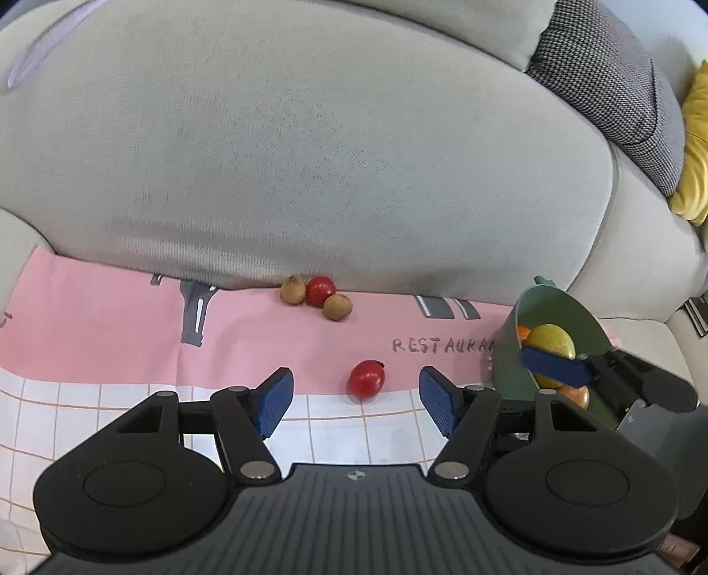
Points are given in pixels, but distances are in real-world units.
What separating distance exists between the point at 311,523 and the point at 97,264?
0.35m

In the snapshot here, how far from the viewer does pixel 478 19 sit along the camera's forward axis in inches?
9.61

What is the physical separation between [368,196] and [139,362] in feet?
0.82

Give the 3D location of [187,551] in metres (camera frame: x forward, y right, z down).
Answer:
(0.035, -0.028, 0.041)

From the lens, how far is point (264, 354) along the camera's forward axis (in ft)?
0.89

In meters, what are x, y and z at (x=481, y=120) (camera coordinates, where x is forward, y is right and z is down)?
(0.287, 0.123, -0.176)

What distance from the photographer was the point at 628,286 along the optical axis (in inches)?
20.51

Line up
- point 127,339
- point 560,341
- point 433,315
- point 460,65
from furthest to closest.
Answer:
1. point 433,315
2. point 560,341
3. point 460,65
4. point 127,339

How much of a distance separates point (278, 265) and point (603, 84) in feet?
1.63

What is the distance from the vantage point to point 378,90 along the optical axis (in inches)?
9.88

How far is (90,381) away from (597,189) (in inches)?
24.91

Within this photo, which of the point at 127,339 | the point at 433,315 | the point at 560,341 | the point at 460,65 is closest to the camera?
the point at 127,339

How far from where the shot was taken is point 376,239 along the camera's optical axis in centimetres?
33.0

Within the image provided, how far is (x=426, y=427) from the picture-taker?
0.28 meters

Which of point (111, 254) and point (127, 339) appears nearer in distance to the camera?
point (127, 339)

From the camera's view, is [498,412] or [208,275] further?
[208,275]

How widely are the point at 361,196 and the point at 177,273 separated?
196 millimetres

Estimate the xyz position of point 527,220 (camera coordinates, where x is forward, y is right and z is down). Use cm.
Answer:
(36.5, 20.6, -8.9)

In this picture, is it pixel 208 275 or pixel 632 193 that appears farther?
pixel 632 193

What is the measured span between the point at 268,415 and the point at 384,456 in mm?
185

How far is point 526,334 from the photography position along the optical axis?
0.34 meters

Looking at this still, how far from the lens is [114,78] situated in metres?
0.18

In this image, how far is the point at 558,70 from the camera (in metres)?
0.30
